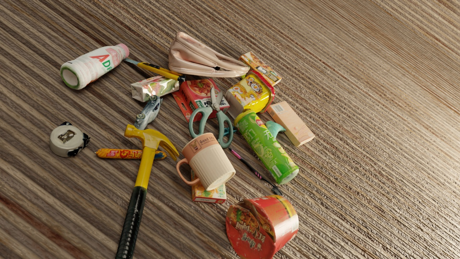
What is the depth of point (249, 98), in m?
0.920
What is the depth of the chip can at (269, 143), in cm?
90.4
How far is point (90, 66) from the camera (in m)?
0.806
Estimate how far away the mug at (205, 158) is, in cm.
74.2
